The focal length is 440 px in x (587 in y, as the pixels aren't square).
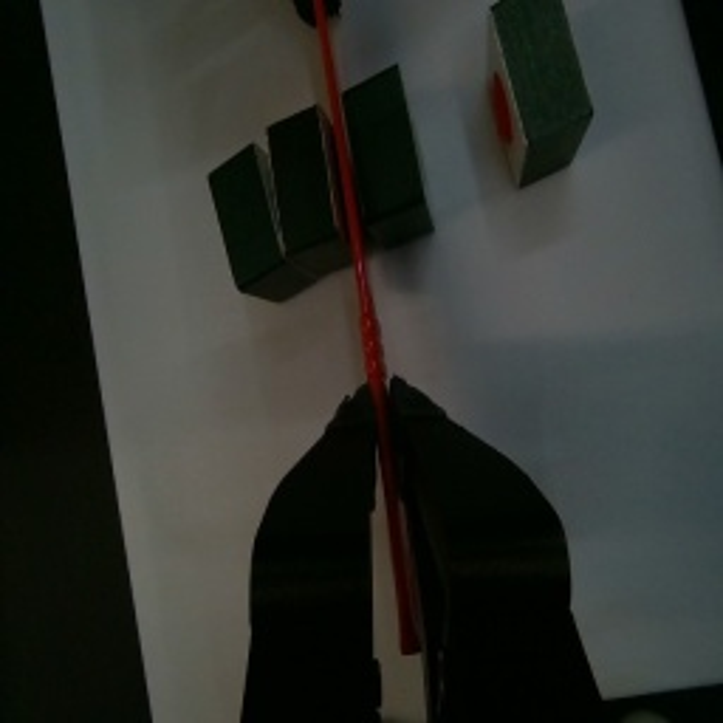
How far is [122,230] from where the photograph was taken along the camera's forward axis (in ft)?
0.71

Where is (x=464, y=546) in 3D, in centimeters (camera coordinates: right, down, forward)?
(1.6, 2.3, 7.2)

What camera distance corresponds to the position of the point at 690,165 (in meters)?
0.16

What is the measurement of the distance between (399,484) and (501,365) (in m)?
0.08

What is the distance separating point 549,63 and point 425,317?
0.261 ft

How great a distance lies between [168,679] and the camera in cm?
21.2

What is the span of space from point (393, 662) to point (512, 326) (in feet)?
0.38

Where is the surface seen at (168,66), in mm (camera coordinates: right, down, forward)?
(-95, -107, 211)

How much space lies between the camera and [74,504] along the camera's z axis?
0.741 feet

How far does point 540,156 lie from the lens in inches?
5.97

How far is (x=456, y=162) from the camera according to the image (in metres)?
0.18

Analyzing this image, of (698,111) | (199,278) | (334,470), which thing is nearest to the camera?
(334,470)

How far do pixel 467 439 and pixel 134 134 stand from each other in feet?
0.67

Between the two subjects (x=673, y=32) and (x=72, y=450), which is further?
(x=72, y=450)

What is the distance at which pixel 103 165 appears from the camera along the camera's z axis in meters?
0.22

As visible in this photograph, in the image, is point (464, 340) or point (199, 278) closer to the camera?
point (464, 340)

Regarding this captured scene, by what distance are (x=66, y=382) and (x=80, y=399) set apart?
0.44 inches

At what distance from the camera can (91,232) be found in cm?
22.2

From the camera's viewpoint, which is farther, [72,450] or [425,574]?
[72,450]

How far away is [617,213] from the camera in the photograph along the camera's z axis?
165 millimetres

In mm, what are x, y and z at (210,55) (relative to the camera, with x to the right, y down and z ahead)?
(-72, -108, 206)

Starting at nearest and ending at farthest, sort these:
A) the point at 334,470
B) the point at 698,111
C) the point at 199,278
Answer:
the point at 334,470, the point at 698,111, the point at 199,278

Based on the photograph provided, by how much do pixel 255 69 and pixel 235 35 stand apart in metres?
0.02
